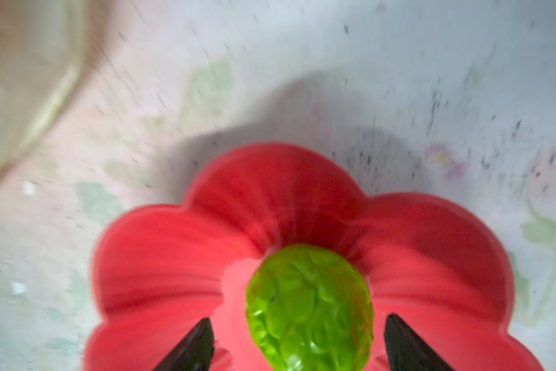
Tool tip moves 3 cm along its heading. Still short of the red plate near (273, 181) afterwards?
yes
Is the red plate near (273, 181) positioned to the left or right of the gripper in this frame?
It's left for the red plate near (273, 181).
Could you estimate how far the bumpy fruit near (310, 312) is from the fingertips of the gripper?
Distance is 0.8 cm.
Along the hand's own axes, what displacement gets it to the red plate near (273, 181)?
It's 1.1 cm left, 4.5 cm up and 4.3 cm forward.
